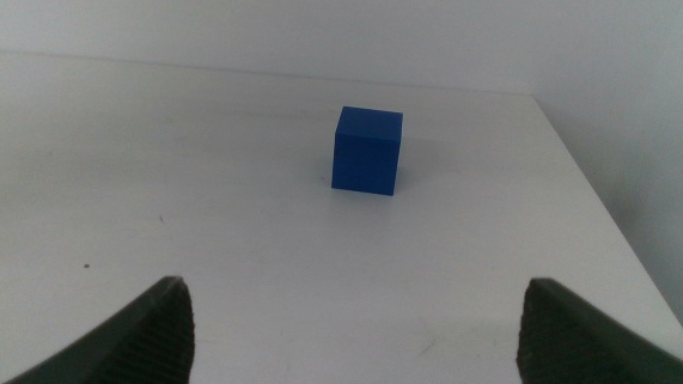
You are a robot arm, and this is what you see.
Q1. How far apart sideways are the gripper tips and the blue cube, and in what direction?
A1. I'd say 0.8 inches to the right.

Q2. Find the distance between the blue cube and the camera.
A2. Maybe 16.3 inches.

